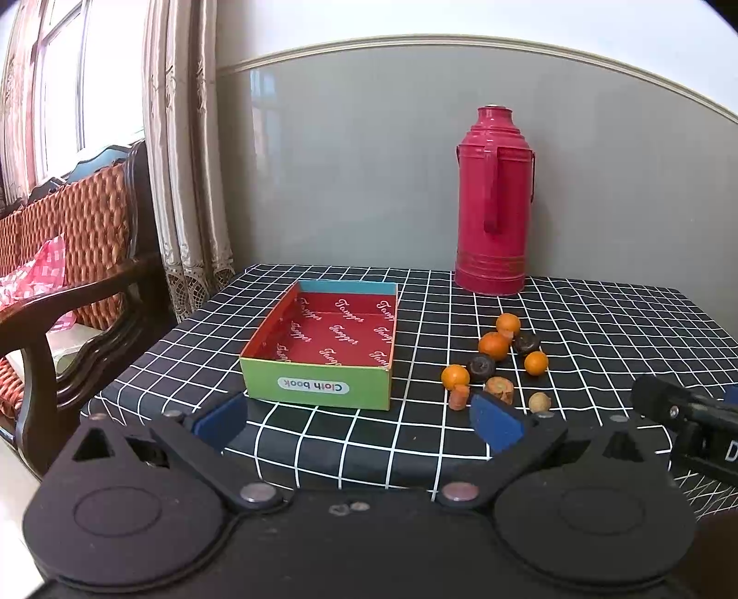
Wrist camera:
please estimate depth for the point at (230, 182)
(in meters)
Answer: 0.796 meters.
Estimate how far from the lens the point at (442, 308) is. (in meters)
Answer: 0.581 meters.
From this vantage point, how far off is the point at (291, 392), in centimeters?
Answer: 35.9 centimeters.
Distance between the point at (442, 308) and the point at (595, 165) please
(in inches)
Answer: 19.6 inches.
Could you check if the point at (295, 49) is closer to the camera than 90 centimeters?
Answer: Yes.
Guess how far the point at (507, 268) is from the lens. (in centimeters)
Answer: 60.0 centimeters.
